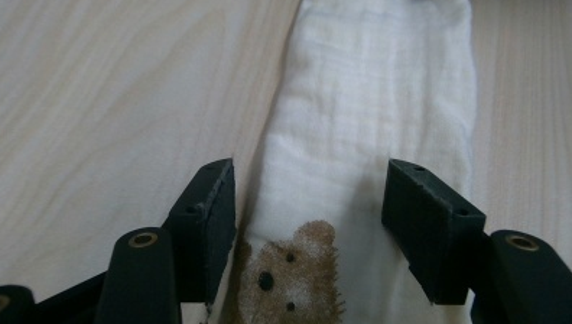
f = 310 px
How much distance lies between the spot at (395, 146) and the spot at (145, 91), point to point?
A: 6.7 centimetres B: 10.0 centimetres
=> B
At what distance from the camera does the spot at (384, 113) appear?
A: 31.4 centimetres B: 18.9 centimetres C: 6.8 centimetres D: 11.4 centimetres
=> D
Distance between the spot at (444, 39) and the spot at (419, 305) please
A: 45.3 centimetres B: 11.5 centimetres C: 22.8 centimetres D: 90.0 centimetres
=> B
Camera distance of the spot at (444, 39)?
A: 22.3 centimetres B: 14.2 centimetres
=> B
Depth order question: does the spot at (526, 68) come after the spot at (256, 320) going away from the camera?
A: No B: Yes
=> B
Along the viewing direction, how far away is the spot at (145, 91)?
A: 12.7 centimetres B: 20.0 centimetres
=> A
